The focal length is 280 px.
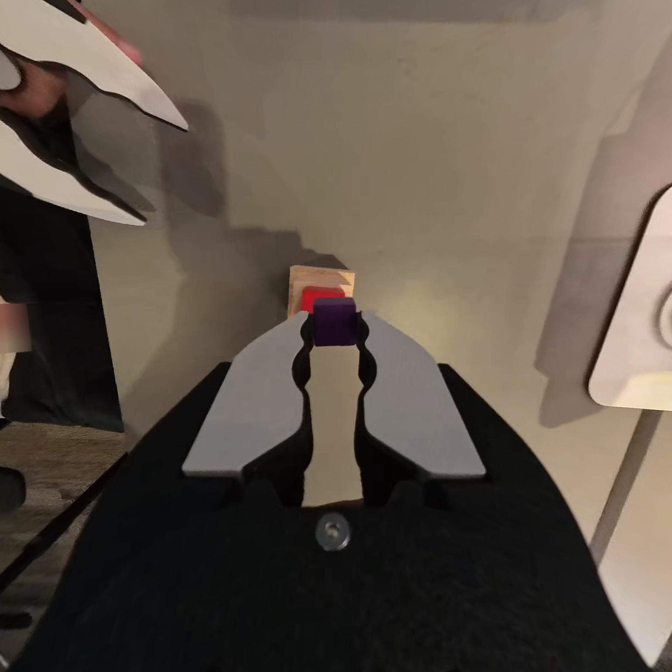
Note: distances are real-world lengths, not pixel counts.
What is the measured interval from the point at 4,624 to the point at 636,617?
2479 millimetres

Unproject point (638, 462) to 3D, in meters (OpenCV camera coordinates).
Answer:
(0.364, 0.152, 0.339)

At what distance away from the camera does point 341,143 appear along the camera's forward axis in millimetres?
240

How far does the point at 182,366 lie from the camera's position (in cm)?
29.1

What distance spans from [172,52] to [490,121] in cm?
26.2

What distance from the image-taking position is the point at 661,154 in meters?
0.25

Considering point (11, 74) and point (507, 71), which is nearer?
point (11, 74)

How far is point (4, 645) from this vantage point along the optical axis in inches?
58.44

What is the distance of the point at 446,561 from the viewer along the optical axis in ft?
0.15

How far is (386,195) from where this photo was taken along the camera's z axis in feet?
0.83

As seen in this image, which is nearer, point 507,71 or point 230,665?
point 230,665

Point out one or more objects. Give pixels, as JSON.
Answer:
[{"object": "red cube", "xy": [313, 297]}]

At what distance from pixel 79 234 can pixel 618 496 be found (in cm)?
76.7

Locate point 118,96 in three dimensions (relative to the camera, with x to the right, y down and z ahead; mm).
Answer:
(-127, -140, 165)

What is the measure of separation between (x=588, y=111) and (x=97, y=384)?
2.169ft

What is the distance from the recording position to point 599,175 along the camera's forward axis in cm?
25.2

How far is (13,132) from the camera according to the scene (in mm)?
152

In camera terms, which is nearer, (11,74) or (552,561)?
(552,561)
